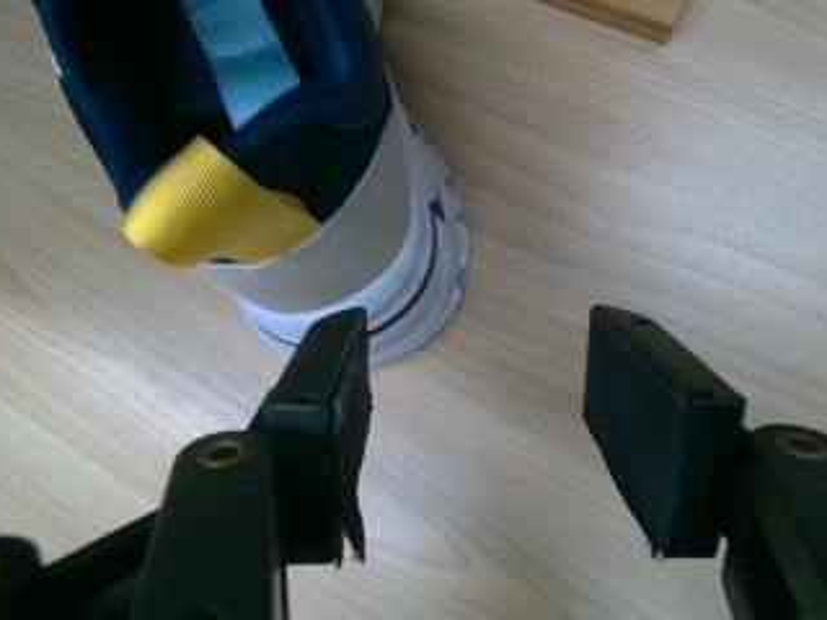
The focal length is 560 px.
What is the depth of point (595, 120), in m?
0.193
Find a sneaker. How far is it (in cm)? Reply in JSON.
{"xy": [275, 166], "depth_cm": 10.2}
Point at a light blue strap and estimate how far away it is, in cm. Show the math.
Pixel: (218, 32)
Edge pixels: (210, 65), (277, 37)
Size in the image = √((277 − 210)² + (65 − 37)²) = 73 px
Real size ≈ 1.9 cm
Depth = focal length × real size / size in the image = 560 × 1.9 / 73 = 14.6 cm
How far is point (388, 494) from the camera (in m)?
0.183
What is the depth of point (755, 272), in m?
0.176
